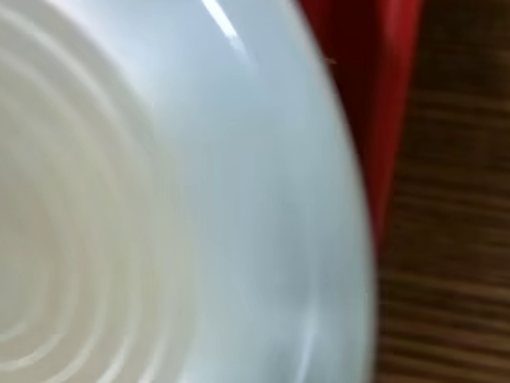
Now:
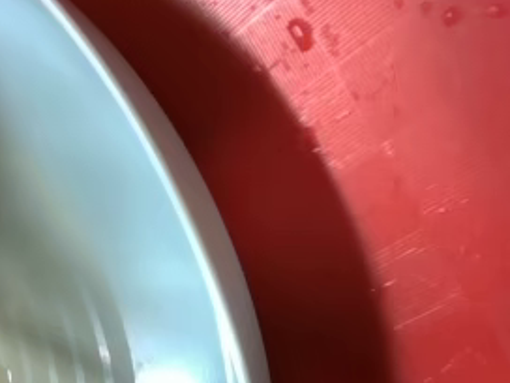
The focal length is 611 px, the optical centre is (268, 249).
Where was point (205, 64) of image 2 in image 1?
out of view
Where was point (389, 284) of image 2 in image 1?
out of view
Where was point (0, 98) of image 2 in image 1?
out of view
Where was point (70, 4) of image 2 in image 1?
out of view
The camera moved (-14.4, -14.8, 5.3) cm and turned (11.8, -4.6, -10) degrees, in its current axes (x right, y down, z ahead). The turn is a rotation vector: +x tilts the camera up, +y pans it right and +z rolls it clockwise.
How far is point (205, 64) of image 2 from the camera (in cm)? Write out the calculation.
In image 1: out of view, so can't triangulate
Depth ≈ 9.2 cm
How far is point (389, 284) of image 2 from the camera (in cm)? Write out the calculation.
In image 1: out of view, so can't triangulate
Depth ≈ 8.7 cm
